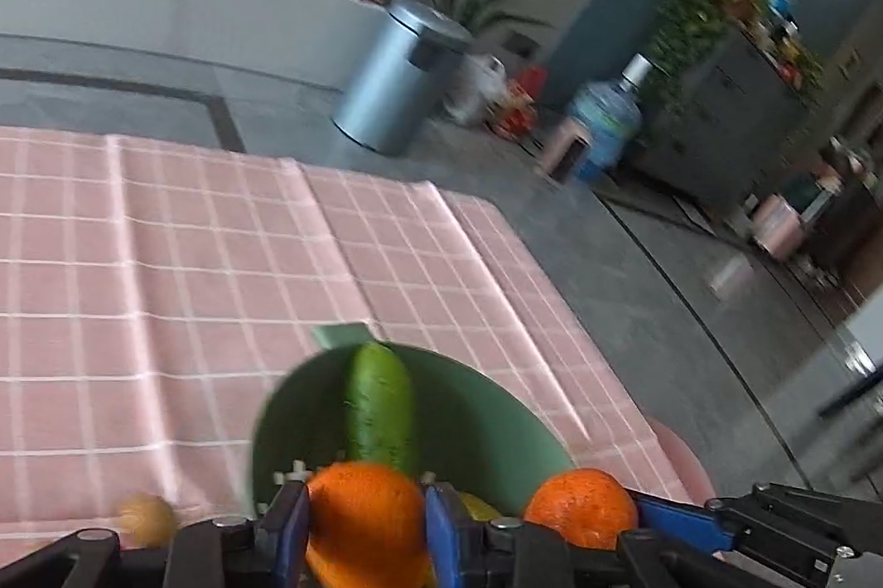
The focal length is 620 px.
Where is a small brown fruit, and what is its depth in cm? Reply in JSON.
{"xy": [147, 517], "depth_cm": 26.3}
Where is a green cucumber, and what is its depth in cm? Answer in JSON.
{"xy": [378, 405], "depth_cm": 29.7}
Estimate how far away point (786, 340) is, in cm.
257.1
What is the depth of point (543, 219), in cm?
188.5
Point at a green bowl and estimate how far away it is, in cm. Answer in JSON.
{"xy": [489, 434], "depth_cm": 35.6}
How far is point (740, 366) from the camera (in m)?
1.971
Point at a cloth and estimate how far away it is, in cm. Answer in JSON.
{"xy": [0, 293], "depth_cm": 32.2}
